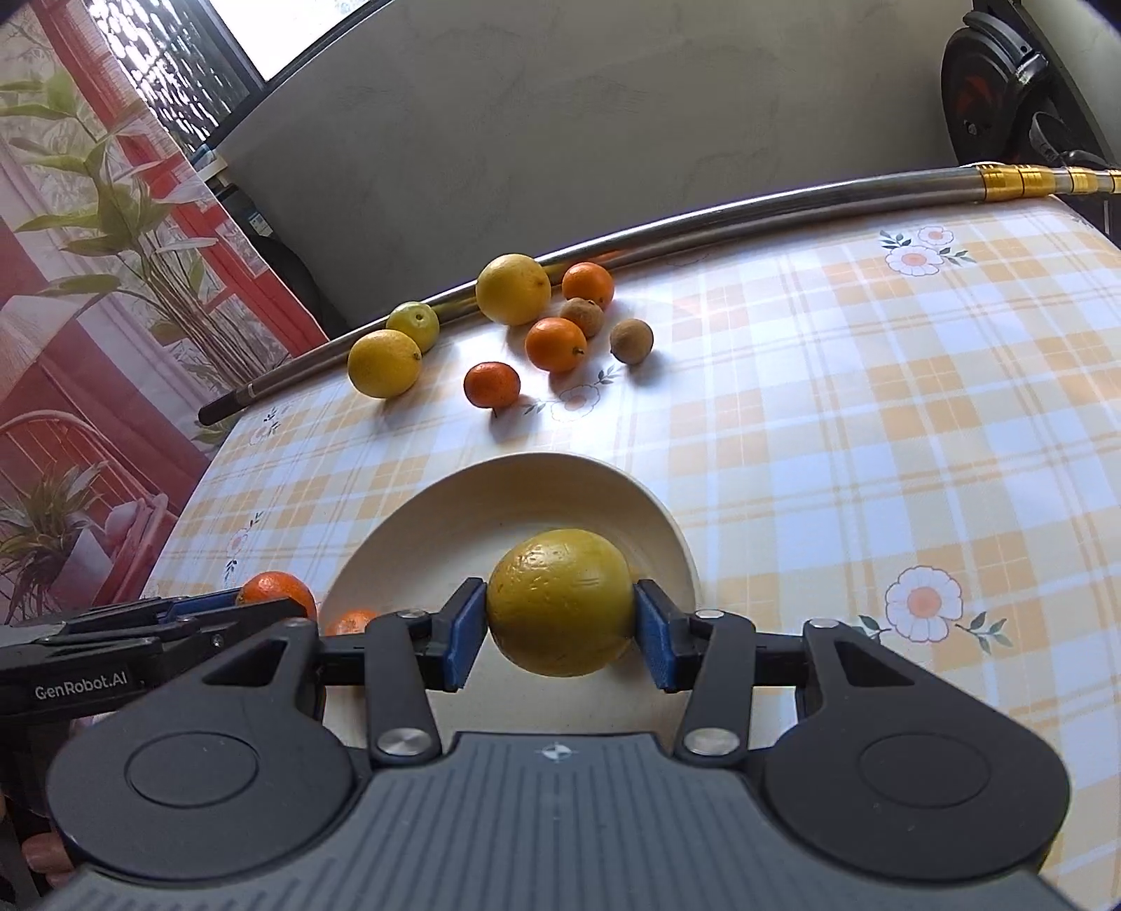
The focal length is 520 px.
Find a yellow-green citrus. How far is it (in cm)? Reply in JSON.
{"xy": [560, 602], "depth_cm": 12.2}
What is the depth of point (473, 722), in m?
0.199
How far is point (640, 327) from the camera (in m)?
0.293
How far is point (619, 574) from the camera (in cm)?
13.0
